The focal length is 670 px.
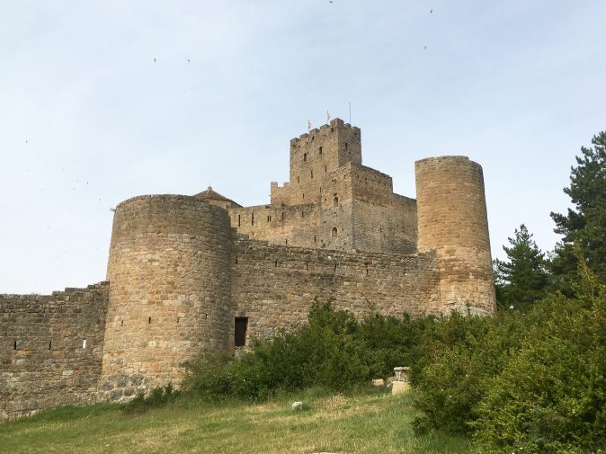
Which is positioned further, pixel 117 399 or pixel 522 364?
pixel 117 399

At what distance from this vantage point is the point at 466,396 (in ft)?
30.3

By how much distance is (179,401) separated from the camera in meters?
16.1

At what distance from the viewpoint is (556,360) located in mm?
7856

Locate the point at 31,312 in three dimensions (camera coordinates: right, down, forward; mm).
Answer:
(-7439, 2344, 18410)

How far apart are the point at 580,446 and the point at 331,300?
13501 mm

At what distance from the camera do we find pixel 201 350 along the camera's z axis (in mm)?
17742

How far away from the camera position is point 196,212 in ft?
61.6

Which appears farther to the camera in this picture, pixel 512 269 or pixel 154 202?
pixel 512 269

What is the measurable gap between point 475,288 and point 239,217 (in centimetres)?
2357

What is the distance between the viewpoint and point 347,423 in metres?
11.6

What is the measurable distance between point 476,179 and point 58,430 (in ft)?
48.7

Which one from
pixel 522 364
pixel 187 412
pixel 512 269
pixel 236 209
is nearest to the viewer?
pixel 522 364

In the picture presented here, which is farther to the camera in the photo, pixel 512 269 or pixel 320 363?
pixel 512 269

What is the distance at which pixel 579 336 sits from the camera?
26.0 feet

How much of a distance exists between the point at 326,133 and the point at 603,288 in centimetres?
4240

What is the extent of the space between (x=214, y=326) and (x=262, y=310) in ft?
6.34

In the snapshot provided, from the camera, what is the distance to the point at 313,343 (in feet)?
56.3

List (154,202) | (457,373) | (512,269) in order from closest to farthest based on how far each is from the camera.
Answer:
(457,373) → (154,202) → (512,269)

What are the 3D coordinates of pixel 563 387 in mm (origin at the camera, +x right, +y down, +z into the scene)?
(2929, 1811, 7469)

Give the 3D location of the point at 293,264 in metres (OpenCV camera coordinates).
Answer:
(-0.29, 1.17, 20.62)

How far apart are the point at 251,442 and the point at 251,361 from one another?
5799 mm

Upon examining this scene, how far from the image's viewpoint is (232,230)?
789 inches
